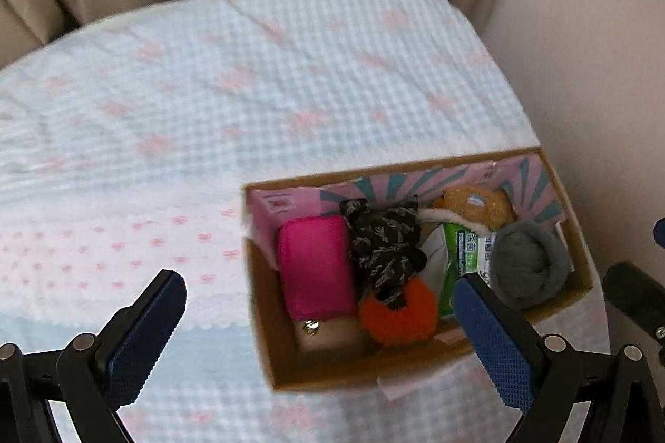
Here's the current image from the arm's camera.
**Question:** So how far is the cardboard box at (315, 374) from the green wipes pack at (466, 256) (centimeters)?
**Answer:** 18.0 cm

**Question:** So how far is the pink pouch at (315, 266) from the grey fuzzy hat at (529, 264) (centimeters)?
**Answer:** 19.9 cm

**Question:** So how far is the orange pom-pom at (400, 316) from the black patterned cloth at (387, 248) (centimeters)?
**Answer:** 6.2 cm

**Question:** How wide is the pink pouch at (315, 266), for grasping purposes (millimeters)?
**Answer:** 67 mm

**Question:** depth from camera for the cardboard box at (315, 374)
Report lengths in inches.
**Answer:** 9.4 in

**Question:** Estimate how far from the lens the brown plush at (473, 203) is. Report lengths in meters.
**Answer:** 0.301 m

